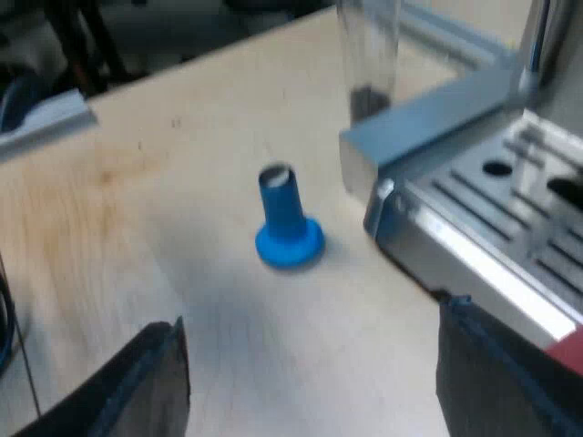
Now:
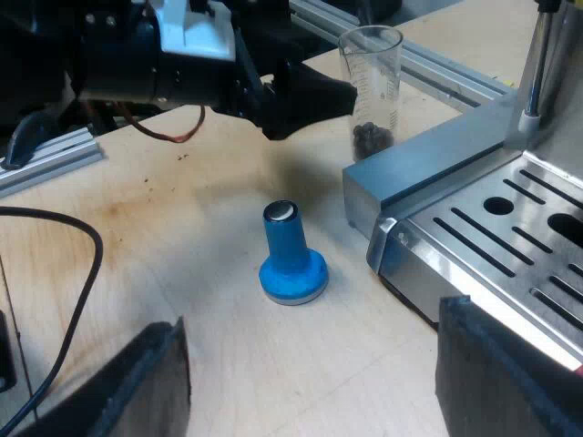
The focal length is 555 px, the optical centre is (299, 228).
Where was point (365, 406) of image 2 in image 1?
[361, 372]
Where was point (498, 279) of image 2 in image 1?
[496, 245]
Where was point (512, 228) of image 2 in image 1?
[511, 192]
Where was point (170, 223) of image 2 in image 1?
[165, 190]
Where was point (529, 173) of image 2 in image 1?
[529, 136]
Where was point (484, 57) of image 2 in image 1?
[485, 16]
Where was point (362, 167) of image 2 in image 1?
[359, 131]
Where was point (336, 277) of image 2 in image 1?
[333, 244]
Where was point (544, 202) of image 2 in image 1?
[543, 166]
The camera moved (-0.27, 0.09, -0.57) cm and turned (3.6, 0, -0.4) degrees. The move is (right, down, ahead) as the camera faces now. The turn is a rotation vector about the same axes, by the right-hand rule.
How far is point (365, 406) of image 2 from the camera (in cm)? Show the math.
In image 1: (361, 372)
Lens distortion: small
With the camera's turn undone = (361, 372) rotated by (-3.6, 0, 0.4) degrees = (361, 410)
Parallax in x = 361 − 365 = -4 px, too small to triangulate
Depth by eye ≈ 33.5 cm
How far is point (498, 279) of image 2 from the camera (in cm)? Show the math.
In image 1: (496, 245)
Lens distortion: small
With the camera's turn undone = (496, 245) rotated by (-3.6, 0, 0.4) degrees = (497, 281)
Parallax in y = 281 − 279 = 2 px, too small to triangulate
Depth by eye ≈ 32.4 cm
